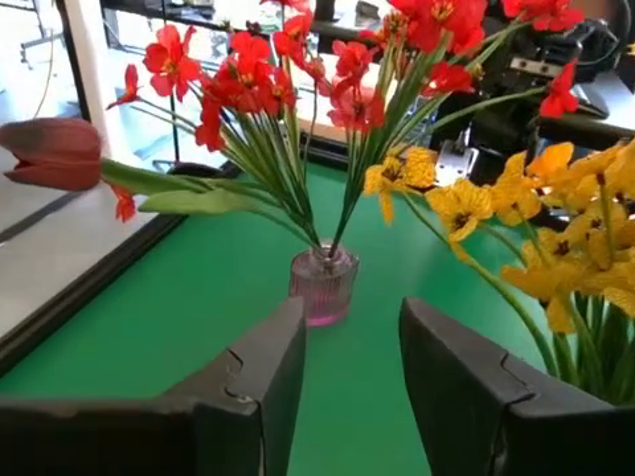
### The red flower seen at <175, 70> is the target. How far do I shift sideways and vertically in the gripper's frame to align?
Left: 98 mm and up: 65 mm.

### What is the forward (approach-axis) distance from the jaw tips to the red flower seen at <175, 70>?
191 mm.

